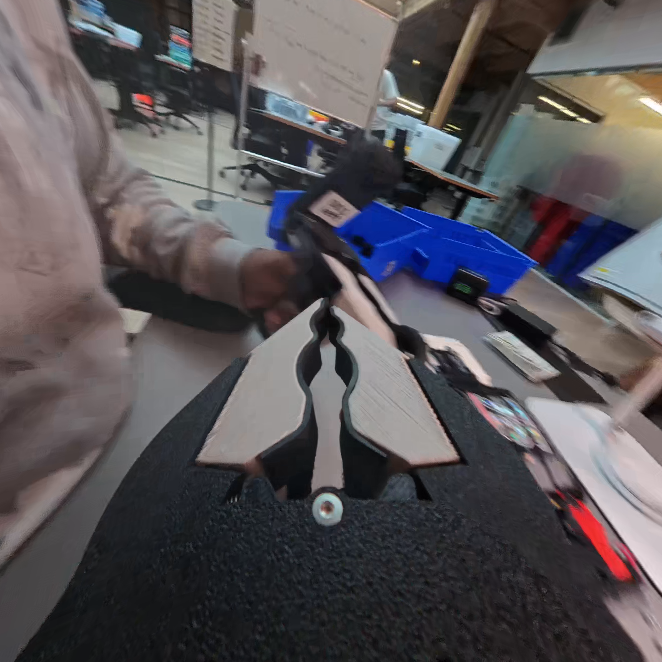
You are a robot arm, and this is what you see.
The range from the camera to the spot at pixel x=603, y=493 is 0.3 m.
In camera coordinates, the spot at pixel x=562, y=308 has a depth of 3.2 m.
Looking through the camera, the spot at pixel x=553, y=14 is about 4.1 m away.
The spot at pixel x=553, y=14 lies at a distance from the spot at pixel x=562, y=308 of about 4.5 m.
Between the spot at pixel x=44, y=420 and the spot at pixel x=602, y=86, the more distant from the lens is the spot at pixel x=602, y=86.
The spot at pixel x=27, y=15 sits 0.2 m from the camera.
